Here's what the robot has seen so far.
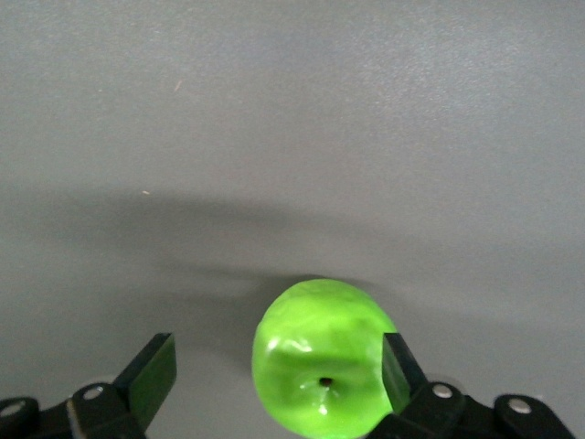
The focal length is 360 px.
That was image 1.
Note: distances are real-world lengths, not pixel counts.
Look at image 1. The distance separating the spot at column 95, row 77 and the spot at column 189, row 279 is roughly 0.13 m.
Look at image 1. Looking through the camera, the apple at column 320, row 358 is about 0.16 m away.
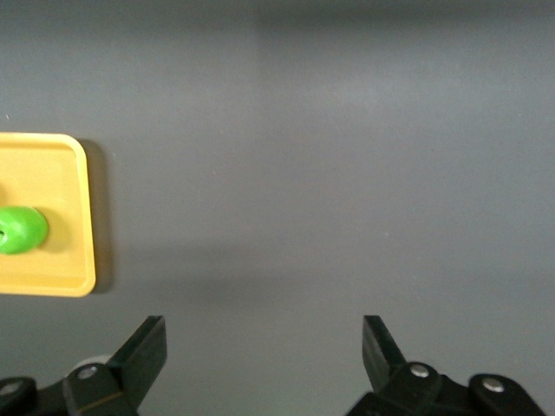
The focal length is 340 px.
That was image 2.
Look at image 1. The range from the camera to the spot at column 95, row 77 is 0.19 m.
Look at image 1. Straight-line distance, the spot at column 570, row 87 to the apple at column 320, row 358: 0.20 m.
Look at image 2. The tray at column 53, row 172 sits 0.55 m from the camera.
